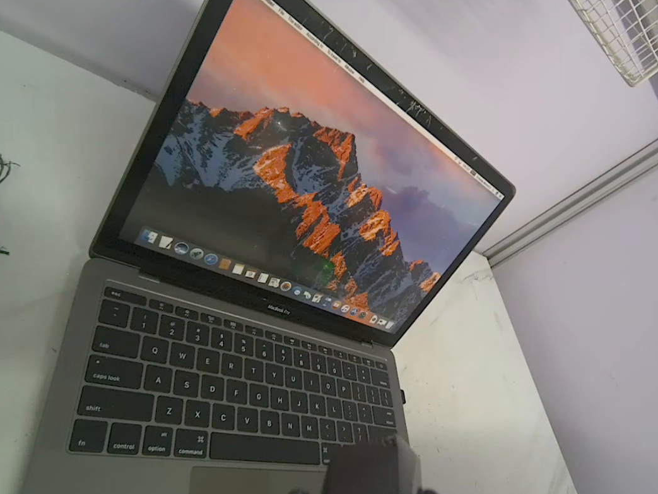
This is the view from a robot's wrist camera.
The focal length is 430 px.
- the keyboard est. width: 10.0 centimetres
